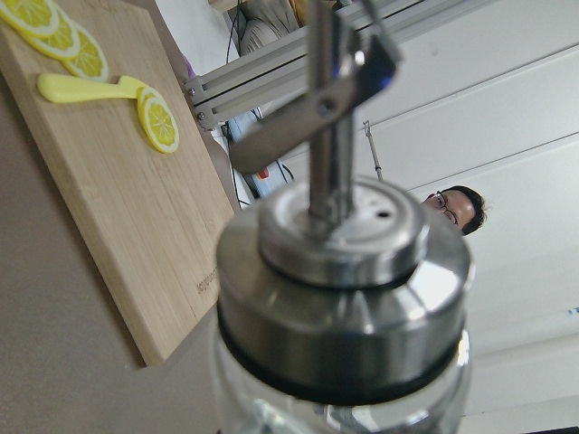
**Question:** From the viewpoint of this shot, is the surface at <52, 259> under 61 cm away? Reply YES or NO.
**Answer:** YES

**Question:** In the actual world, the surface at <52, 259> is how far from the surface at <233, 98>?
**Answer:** It's about 33.3 cm.

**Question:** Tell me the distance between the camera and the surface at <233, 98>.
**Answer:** 54.5 cm from the camera.

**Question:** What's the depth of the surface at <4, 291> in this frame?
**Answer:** 24.2 cm.

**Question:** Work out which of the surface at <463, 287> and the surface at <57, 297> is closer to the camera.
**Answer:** Should be the surface at <463, 287>.

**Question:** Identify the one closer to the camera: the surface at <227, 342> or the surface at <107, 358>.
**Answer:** I'd say the surface at <227, 342>.

